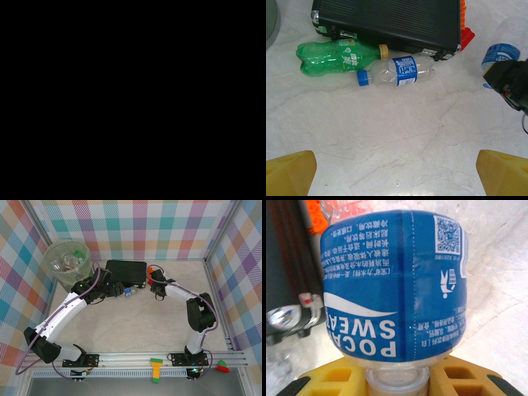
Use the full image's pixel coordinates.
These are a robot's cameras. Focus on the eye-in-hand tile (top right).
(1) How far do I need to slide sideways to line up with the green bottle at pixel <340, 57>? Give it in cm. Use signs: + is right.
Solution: -9.3
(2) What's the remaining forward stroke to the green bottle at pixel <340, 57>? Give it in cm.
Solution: 21.0
